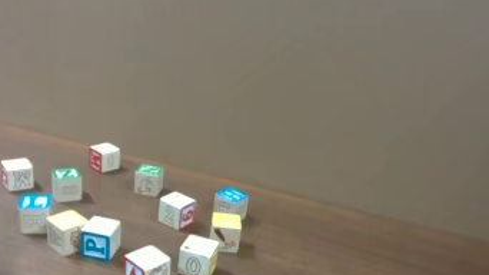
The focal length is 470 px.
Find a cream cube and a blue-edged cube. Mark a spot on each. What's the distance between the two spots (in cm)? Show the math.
Cream cube: at (196, 264), depth: about 42.6 cm
Blue-edged cube: at (100, 232), depth: about 43.4 cm
Offset across the image: about 9.4 cm
Depth offset = 43.4 - 42.6 = 0.8 cm
Total distance = sqrt(offset across the image^2 + depth offset^2) = sqrt(9.4^2 + 0.8^2) = 9.4 cm
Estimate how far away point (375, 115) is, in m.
0.569
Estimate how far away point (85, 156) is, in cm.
67.4
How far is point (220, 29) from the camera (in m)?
0.595
